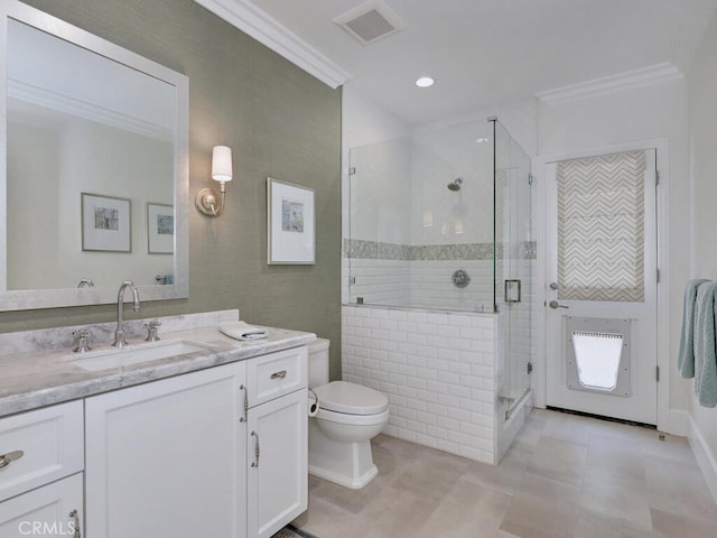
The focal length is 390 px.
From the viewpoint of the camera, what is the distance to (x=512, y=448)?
2.55 metres

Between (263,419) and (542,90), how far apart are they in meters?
3.20

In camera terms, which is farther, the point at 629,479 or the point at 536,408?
the point at 536,408

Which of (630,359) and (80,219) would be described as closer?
(80,219)

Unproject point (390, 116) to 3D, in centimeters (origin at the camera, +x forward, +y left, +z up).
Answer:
(363, -30, 142)

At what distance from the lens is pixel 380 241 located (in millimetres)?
3357

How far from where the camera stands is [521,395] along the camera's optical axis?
118 inches

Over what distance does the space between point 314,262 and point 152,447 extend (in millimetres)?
1661

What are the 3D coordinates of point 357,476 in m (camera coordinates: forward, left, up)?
(2.12, 0.00, -1.13)

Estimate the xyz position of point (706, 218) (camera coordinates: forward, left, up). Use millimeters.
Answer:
(2273, -2029, 297)

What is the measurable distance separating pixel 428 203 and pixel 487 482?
7.15 feet

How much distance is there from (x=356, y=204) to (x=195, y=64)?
4.94 feet

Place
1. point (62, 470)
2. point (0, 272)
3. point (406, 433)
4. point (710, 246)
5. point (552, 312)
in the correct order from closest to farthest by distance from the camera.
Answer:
point (62, 470), point (0, 272), point (710, 246), point (406, 433), point (552, 312)

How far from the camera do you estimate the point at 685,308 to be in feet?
6.22

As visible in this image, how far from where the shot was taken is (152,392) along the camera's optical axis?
120 cm

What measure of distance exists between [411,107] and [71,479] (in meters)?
3.44

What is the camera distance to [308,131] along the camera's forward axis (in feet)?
8.79

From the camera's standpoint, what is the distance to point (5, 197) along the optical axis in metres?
1.37

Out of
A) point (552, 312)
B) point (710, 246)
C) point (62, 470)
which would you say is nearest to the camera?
point (62, 470)

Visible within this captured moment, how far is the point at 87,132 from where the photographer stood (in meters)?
1.60

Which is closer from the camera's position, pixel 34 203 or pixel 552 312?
pixel 34 203

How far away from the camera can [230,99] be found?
2145mm

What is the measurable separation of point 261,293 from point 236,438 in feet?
3.29
